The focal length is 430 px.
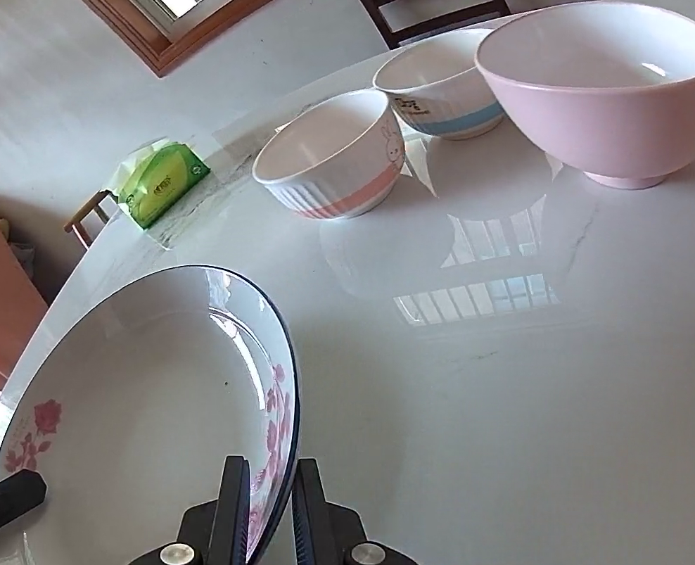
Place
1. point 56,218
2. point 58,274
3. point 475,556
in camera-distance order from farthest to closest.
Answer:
point 58,274
point 56,218
point 475,556

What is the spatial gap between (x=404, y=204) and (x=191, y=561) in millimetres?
265

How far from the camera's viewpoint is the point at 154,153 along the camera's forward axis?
0.568 meters

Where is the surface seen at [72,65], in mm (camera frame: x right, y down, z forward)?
(-905, -830, 1175)

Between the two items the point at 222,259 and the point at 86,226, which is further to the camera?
the point at 86,226

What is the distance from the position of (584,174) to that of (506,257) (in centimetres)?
8.4

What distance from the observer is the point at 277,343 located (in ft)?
0.445

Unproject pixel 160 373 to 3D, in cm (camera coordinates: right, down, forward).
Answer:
(-8.4, 4.0, 17.9)

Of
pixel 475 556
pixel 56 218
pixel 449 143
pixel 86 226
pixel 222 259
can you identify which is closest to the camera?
pixel 475 556

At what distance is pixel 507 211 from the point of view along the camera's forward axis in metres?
0.244

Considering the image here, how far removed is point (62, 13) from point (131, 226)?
1065 mm

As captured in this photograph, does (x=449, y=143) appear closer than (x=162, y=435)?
No

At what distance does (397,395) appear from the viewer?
196 mm

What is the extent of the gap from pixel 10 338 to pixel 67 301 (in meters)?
1.665

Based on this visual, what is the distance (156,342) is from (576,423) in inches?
7.30

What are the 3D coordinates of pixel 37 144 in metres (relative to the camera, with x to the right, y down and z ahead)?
(-1.279, -0.672, 1.462)

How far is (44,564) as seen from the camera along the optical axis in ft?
0.392

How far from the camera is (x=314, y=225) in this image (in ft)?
1.109

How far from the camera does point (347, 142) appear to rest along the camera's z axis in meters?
0.344

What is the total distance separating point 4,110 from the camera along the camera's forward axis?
4.312 feet

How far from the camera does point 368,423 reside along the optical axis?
0.632ft

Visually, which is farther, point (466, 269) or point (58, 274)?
point (58, 274)

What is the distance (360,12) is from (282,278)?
0.998 m
